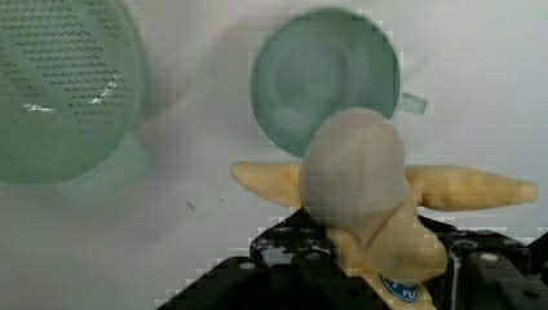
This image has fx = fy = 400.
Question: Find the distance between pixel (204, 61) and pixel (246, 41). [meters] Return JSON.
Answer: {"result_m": 0.042}

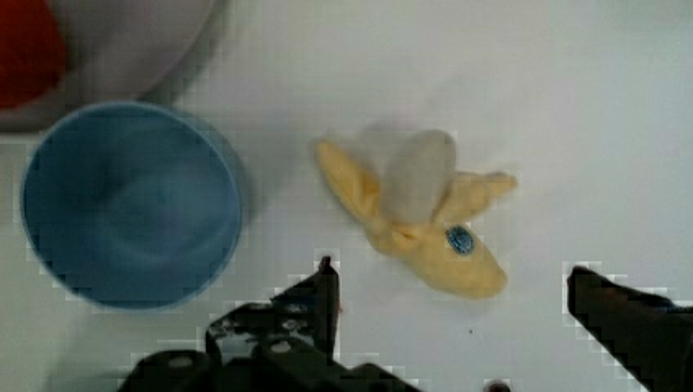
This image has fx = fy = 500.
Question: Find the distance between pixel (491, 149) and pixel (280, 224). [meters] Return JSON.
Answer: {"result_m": 0.141}

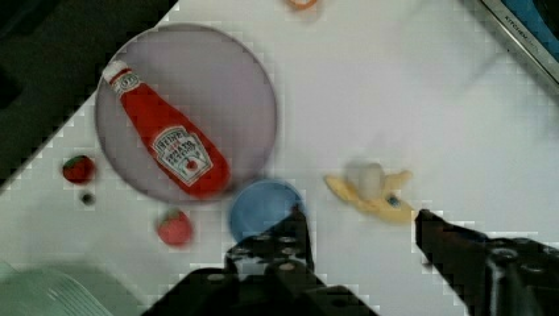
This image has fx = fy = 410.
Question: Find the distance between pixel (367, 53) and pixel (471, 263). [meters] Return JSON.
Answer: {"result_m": 0.499}

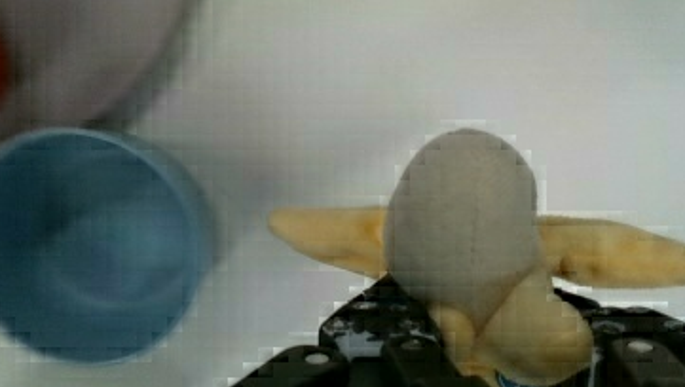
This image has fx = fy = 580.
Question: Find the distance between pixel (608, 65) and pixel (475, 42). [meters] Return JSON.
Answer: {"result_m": 0.071}

